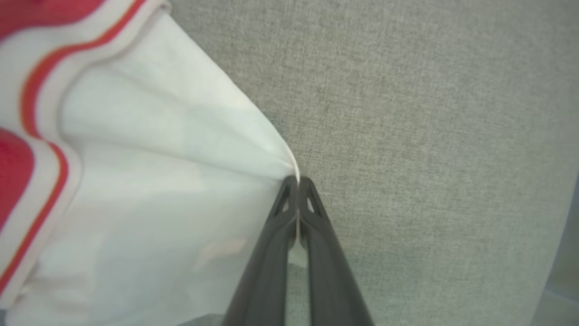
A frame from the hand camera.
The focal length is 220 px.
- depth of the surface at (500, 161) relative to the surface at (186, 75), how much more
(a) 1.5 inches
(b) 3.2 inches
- a
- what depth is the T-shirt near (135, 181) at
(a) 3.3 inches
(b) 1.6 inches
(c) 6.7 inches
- a
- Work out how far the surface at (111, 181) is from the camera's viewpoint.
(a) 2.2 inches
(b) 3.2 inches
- b
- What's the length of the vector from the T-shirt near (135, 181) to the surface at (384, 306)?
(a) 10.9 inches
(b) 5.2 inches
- b
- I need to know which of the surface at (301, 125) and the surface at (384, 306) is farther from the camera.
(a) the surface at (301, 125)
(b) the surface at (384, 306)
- b
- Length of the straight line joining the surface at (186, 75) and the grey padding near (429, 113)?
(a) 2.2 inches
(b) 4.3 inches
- b
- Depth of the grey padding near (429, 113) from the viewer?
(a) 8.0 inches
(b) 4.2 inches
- b
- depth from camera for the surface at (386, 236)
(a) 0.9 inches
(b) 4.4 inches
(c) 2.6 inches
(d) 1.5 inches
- b
